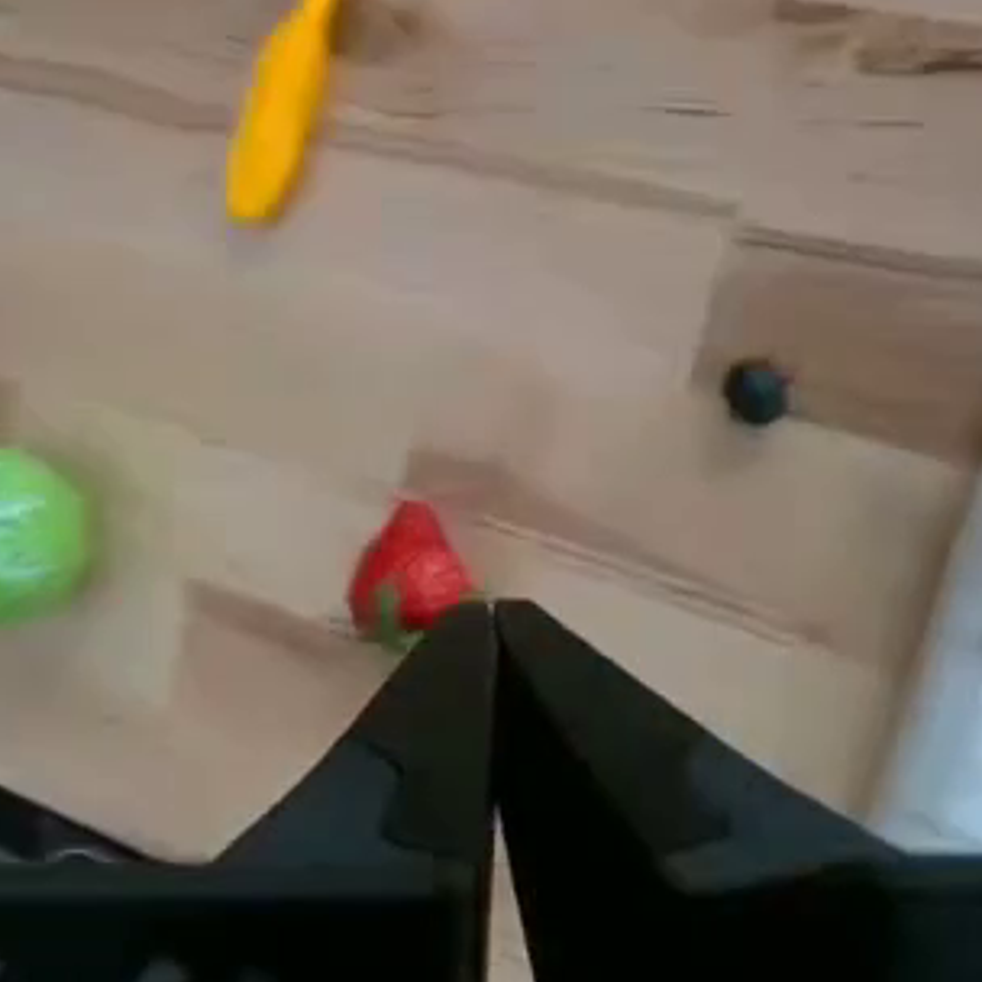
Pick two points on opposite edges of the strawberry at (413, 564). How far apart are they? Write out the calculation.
Physical span ≈ 2.8 cm
Endpoints: (350, 599), (453, 543)
Span in the image = √((453 − 350)² + (599 − 543)²) = 117 px
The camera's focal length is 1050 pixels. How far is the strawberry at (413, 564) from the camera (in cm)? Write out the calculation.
Depth = focal length × physical span / span in the image = 1050 × 2.8 / 117 = 25.1 cm
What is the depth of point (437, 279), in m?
0.26
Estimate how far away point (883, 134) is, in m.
0.22
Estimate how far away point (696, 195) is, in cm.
23.7
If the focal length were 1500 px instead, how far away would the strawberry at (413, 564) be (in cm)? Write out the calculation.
Depth = focal length × physical span / span in the image = 1500 × 2.8 / 117 = 35.9 cm
